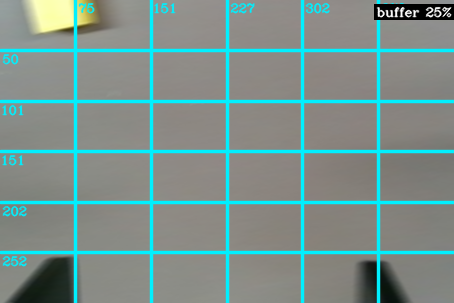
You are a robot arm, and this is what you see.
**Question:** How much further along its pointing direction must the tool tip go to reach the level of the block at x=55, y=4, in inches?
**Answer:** 14.1 inches

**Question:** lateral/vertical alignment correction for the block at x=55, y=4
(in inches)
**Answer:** 7.6 inches left / 4.5 inches up

